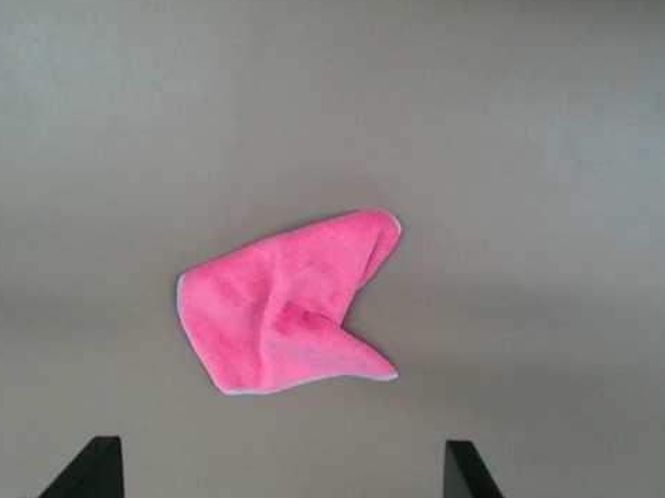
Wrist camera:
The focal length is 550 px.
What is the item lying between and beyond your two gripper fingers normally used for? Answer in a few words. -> Wiping and cleaning surfaces
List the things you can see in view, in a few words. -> Pink cloth, grey surface, two black gripper fingers
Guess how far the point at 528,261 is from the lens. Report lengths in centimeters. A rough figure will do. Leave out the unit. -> 53
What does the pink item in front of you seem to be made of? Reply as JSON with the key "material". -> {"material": "soft fabric"}
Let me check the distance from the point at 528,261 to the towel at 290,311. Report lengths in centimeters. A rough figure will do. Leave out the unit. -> 24
